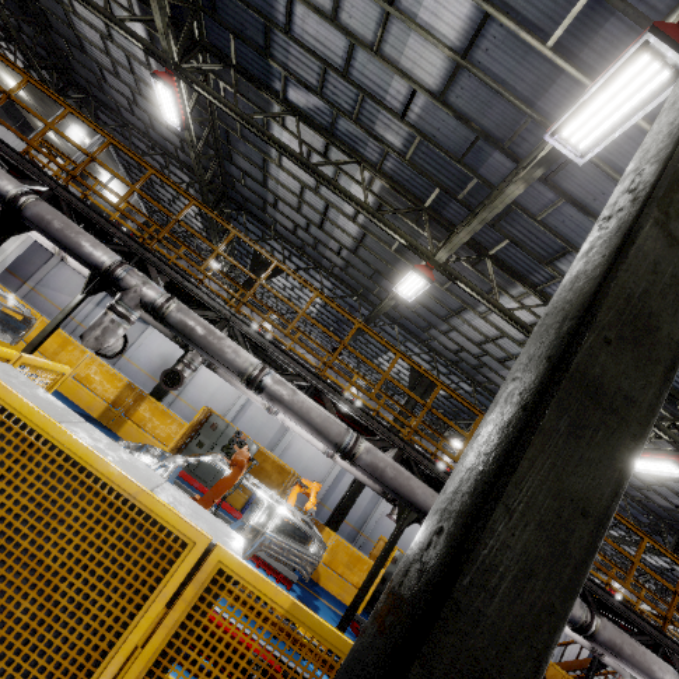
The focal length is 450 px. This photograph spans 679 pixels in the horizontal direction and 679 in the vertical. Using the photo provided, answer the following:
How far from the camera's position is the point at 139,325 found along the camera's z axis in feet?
102

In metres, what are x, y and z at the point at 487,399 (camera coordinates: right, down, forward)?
(6.29, 2.48, 19.06)

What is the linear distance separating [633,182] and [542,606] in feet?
6.49

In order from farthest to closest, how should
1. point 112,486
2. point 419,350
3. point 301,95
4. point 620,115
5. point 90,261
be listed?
point 419,350 > point 301,95 > point 90,261 > point 620,115 > point 112,486

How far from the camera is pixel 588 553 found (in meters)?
1.58

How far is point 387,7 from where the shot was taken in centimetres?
680

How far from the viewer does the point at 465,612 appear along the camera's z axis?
148 cm

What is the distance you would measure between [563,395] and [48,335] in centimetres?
1266

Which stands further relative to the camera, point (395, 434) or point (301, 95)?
point (301, 95)

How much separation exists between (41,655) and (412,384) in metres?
15.8

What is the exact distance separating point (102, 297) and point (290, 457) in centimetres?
1692

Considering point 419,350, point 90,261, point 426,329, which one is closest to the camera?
point 90,261

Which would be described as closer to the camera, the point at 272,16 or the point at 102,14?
the point at 272,16

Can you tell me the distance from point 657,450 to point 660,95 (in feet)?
33.6

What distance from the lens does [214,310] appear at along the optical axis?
823cm

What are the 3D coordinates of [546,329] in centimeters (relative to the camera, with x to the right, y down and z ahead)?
(94, -5, 202)

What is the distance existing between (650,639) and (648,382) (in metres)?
9.78

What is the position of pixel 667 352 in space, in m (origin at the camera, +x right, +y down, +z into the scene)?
(1.31, 0.04, 1.78)

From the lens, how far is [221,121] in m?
13.1

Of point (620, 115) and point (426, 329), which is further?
point (426, 329)

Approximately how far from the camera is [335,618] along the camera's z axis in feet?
41.2

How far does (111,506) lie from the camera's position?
8.72ft

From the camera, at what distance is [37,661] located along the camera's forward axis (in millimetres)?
2480
